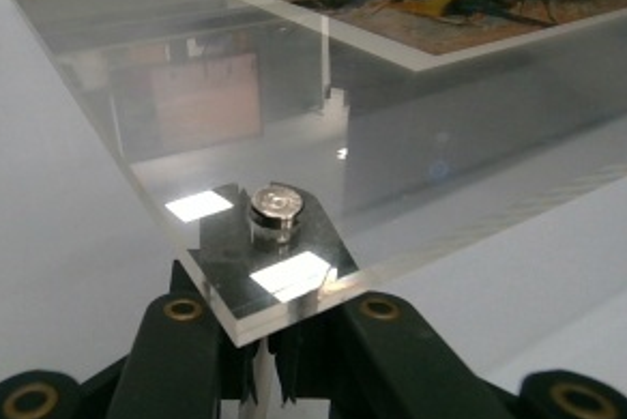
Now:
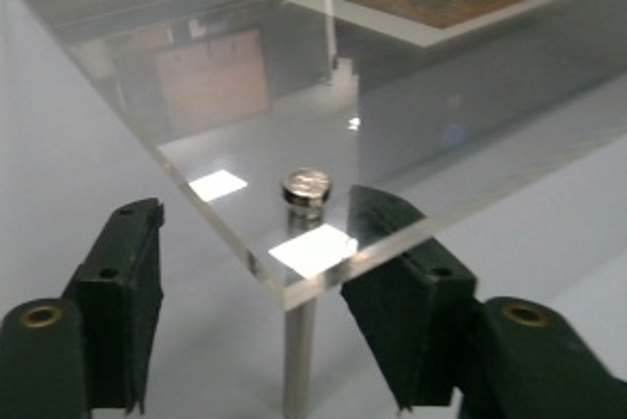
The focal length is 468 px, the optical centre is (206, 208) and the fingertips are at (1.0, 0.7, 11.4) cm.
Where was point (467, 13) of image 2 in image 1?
[462, 42]
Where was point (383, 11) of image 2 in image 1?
[377, 34]
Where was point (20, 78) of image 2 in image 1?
[1, 76]
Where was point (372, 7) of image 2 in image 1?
[367, 29]
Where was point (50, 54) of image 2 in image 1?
[34, 55]
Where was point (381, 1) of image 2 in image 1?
[376, 23]
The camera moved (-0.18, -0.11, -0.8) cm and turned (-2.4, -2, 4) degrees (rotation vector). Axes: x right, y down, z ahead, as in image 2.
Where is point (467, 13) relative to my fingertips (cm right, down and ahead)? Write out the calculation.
In image 1: (462, 42)
Lens distortion: small
With the camera's turn undone = (462, 42) rotated by (2.4, 2, -4) degrees = (475, -3)
Shift in y = -3 − 13 = -16 px
Pixels from centre = -3 − 208 = -211 px
Depth = (focal length × move down − pixels from centre × move ahead) ÷ shift = (468 × (-0.11) − (-211) × (-0.8)) ÷ (-16) = (-51.48 − 168.8) ÷ (-16) = -220.28 ÷ (-16) = 13.8 cm
Right of the camera = (x − centre x) × depth ÷ focal length = (467 − 206) × 13.8 ÷ 468 = 7.7 cm
Down from the camera = (y − centre y) × depth ÷ focal length = (13 − 208) × 13.8 ÷ 468 = -5.8 cm
From the fingertips = (right, down, depth) − fingertips = (7.7, -5.8, 13.8) − (1.0, 0.7, 11.4) = (6.7, -6.5, 2.4) cm
Is that point where the fingertips would close? no
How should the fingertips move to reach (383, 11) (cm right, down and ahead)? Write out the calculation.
In image 1: (377, 34)
Lens distortion: small
With the camera's turn undone = (377, 34) rotated by (2.4, 2, -4) degrees = (385, -4)
Shift in y = -4 − 11 = -15 px
Pixels from centre = -4 − 208 = -212 px
Depth = (focal length × move down − pixels from centre × move ahead) ÷ shift = (468 × (-0.11) − (-212) × (-0.8)) ÷ (-15) = (-51.48 − 169.6) ÷ (-15) = -221.08 ÷ (-15) = 14.7 cm
Right of the camera = (x − centre x) × depth ÷ focal length = (383 − 206) × 14.7 ÷ 468 = 5.6 cm
Down from the camera = (y − centre y) × depth ÷ focal length = (11 − 208) × 14.7 ÷ 468 = -6.2 cm
From the fingertips = (right, down, depth) − fingertips = (5.6, -6.2, 14.7) − (1.0, 0.7, 11.4) = (4.6, -6.9, 3.3) cm
Is that point where the fingertips would close? no
